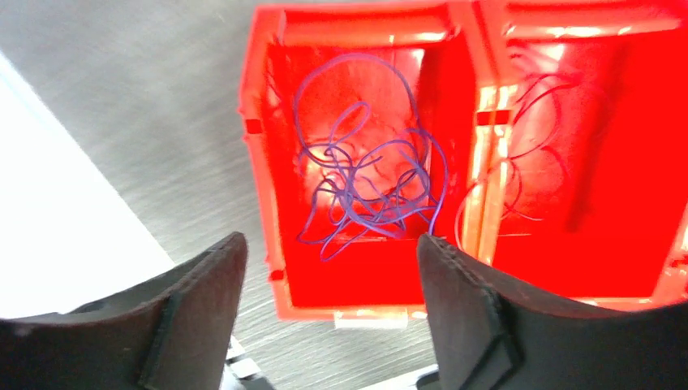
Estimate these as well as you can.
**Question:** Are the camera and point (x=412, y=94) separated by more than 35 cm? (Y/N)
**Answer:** N

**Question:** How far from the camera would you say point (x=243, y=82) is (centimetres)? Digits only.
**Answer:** 17.5

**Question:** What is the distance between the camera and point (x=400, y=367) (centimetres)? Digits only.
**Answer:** 34.9

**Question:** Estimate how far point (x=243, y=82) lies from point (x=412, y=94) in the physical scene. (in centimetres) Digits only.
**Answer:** 11.9

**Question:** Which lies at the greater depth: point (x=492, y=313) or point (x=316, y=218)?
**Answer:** point (x=316, y=218)

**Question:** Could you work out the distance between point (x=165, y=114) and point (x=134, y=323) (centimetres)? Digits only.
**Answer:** 22.3

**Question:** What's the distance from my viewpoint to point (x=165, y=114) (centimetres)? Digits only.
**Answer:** 25.1

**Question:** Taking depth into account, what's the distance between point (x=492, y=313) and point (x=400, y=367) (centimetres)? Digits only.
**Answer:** 30.8

